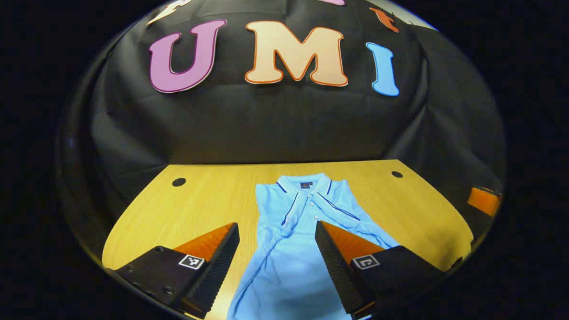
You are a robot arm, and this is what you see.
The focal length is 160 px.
### Answer this for the image: the surface at <237, 107> closer to the camera than the light blue polo shirt at <298, 235>?
no

### How far does the wooden table at <203, 202> lie from the point of view of this shot?
approximately 35.6 cm

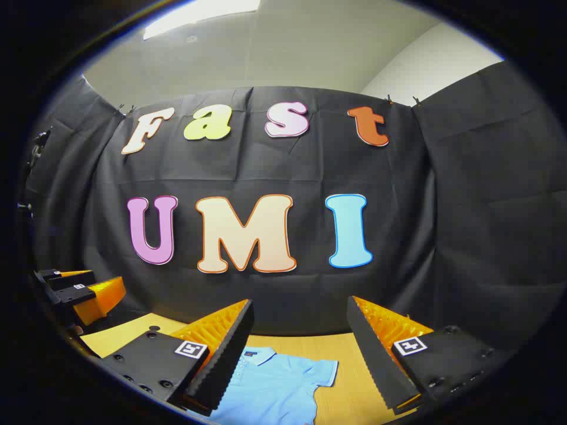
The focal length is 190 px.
### Answer this for the image: the wooden bench at <348, 354> closer to the camera than the surface at <450, 151>?
yes

### How far does the surface at <292, 265> lie from the point of view of this shot?
approximately 62.6 cm

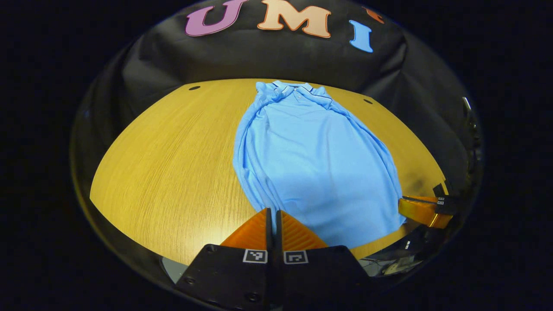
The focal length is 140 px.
### Answer this for the image: the shirt at <311, 164> closer to the camera than the surface at <193, 90>?
yes

### How far does the surface at <333, 133> lie from the point of view of this shot?
approximately 26.8 cm

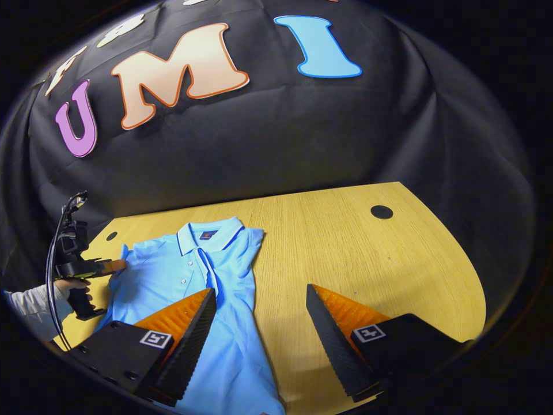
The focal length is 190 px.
### Answer this for the image: the surface at <152, 290> closer to the camera than the surface at <281, 218>?
yes

### How far does the wooden bench at <379, 259> lie from the point of view of this shot?
approximately 27.6 cm

